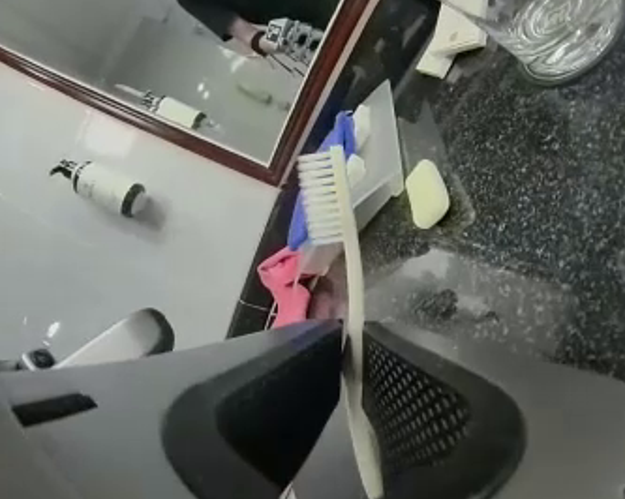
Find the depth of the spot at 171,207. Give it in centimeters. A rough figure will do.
Seen from the camera, the spot at 171,207 lies at a depth of 50cm.
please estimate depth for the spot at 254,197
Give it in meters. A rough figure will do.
In this image, the depth of the spot at 254,197 is roughly 0.54m.
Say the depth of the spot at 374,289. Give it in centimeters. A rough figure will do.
The spot at 374,289 has a depth from the camera of 27cm.
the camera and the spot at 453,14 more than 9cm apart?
yep
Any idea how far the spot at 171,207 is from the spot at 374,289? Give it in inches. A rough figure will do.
The Euclidean distance from the spot at 171,207 to the spot at 374,289 measures 16in.
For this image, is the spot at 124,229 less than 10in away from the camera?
nope
